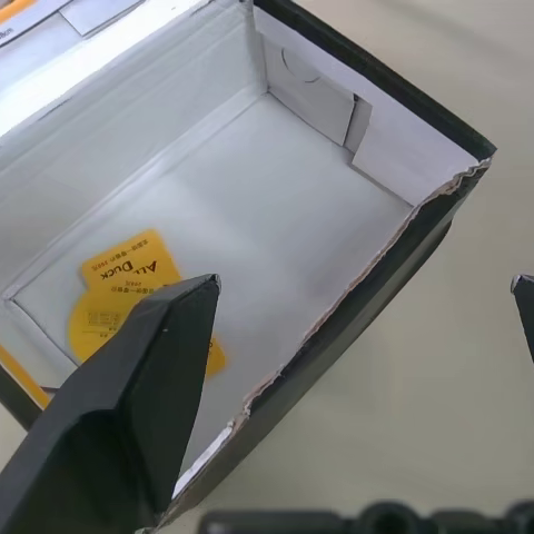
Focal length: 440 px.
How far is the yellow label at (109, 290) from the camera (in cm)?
17.4
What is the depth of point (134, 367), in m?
0.062
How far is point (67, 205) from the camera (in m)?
0.181
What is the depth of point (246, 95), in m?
0.218
